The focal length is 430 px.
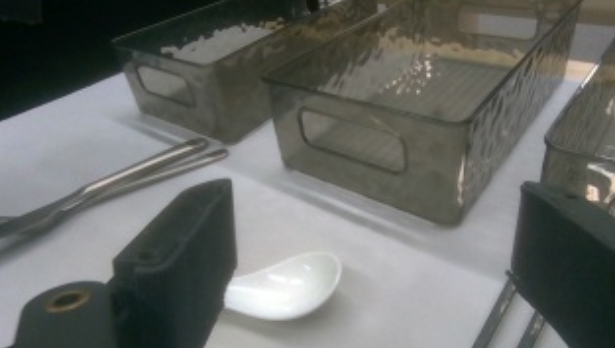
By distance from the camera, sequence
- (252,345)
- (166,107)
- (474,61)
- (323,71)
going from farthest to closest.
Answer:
(474,61)
(166,107)
(323,71)
(252,345)

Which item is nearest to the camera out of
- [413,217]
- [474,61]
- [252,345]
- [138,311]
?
[138,311]

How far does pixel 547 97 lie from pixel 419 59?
15.0 centimetres

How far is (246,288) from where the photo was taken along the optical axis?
237 mm

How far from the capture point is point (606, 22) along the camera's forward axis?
42.01 inches

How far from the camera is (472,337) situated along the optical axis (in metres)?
0.202

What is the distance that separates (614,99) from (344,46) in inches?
9.38

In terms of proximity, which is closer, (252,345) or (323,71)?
(252,345)

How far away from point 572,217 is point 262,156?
30.0 centimetres

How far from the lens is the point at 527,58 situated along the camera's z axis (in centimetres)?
27.6

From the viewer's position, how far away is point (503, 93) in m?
0.256

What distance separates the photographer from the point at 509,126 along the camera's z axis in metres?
0.288

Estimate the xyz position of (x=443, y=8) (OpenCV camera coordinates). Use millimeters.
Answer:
(146, -178, 451)

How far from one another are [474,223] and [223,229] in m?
0.215

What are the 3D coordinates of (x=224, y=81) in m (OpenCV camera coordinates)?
(-0.067, -0.076, 0.357)

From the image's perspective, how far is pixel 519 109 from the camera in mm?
297

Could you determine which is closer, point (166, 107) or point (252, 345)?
point (252, 345)

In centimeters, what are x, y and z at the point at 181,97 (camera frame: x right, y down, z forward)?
(-11.1, -6.8, 39.0)

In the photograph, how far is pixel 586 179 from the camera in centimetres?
18.7

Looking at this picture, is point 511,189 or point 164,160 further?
point 164,160

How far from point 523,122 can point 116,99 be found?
426 millimetres

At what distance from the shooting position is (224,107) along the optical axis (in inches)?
14.40

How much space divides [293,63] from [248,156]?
0.290 feet
